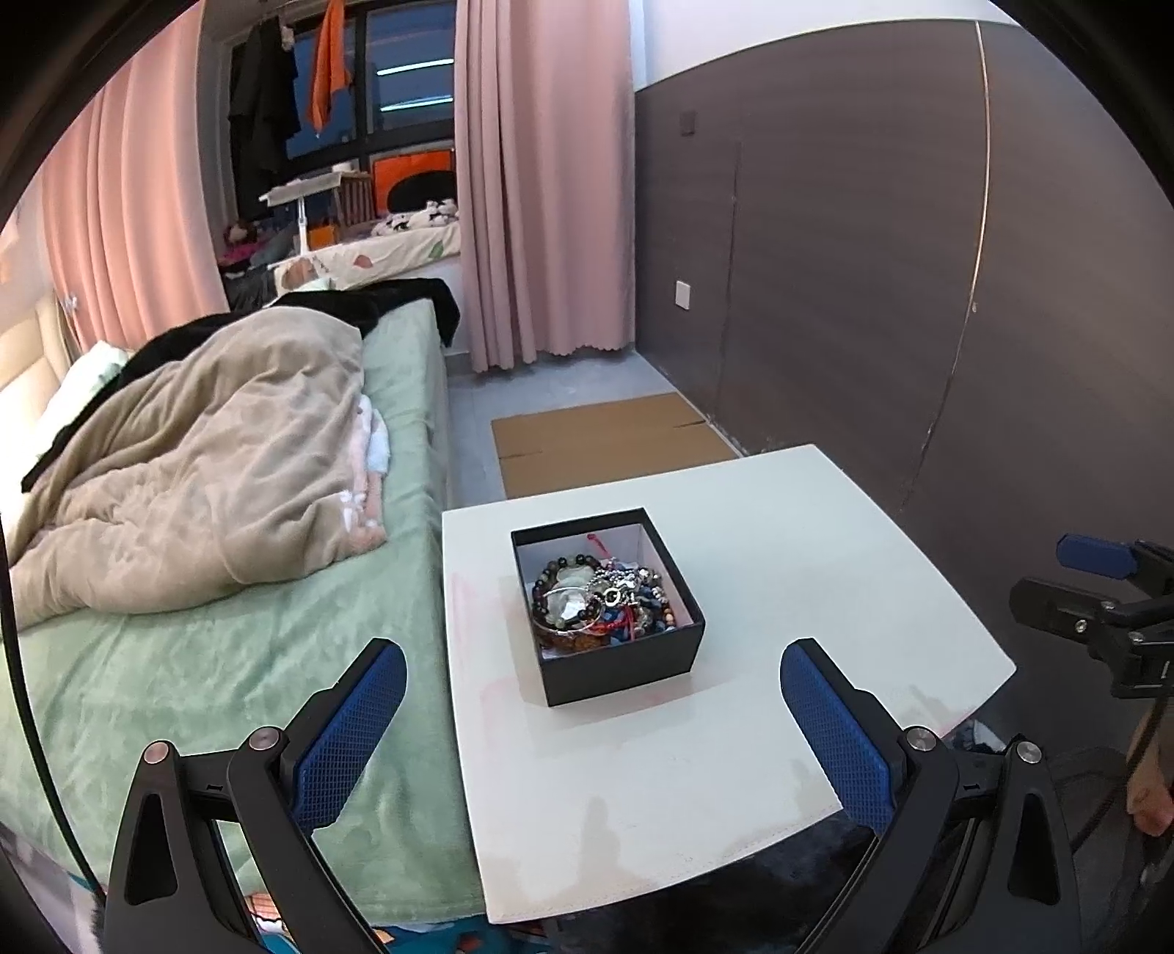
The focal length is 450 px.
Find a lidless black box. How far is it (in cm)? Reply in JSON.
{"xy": [624, 661], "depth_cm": 26.6}
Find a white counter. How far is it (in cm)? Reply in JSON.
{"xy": [808, 558], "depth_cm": 37.7}
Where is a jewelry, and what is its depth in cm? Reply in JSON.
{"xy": [602, 599], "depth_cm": 31.6}
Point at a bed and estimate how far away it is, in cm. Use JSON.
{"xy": [221, 661], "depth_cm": 28.3}
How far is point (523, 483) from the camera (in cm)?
121.7
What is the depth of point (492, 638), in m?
0.325
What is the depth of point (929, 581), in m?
0.337
